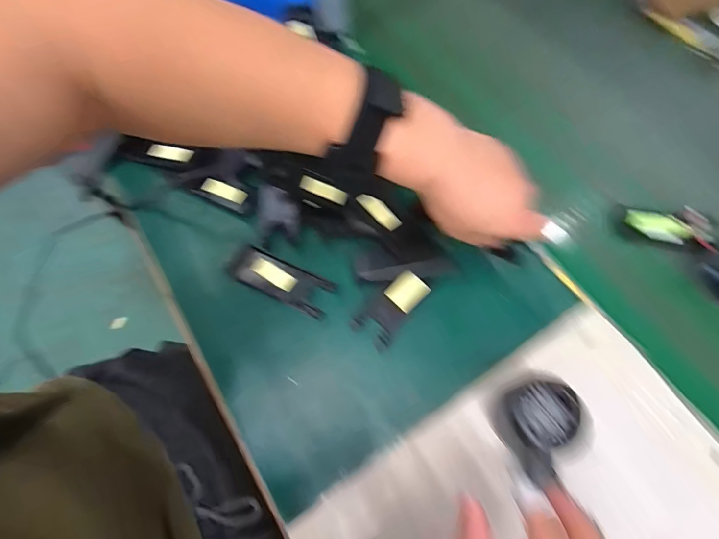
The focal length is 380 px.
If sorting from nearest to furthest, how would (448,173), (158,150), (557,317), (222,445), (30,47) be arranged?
(30,47)
(448,173)
(222,445)
(557,317)
(158,150)

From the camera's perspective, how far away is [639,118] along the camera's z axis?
629 mm

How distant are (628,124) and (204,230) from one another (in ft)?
2.28

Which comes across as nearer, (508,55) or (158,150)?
(158,150)

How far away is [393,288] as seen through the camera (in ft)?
1.19

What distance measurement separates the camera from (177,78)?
0.18 metres

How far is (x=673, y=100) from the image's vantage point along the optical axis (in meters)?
0.60

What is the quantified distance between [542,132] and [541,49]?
0.14m

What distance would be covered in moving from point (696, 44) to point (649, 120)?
0.364ft

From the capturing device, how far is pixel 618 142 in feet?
2.17

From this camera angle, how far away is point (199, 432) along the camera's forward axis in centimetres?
33.1

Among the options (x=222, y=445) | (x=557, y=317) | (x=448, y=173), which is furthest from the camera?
(x=557, y=317)

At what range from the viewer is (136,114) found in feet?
0.63

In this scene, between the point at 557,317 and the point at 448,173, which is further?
the point at 557,317

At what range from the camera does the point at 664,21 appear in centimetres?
56.8

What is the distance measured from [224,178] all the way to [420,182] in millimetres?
254

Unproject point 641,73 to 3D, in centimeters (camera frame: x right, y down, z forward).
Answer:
(44.0, -30.6, 58.9)

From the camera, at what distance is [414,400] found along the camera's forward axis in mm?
342

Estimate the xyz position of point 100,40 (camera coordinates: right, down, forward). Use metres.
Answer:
(-0.113, -0.099, 0.164)

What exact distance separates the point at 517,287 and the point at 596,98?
0.46m

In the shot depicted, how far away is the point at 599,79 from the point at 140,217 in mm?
696

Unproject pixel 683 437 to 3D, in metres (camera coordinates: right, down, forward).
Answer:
(0.280, 0.145, 0.327)

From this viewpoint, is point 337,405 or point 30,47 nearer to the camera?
point 30,47
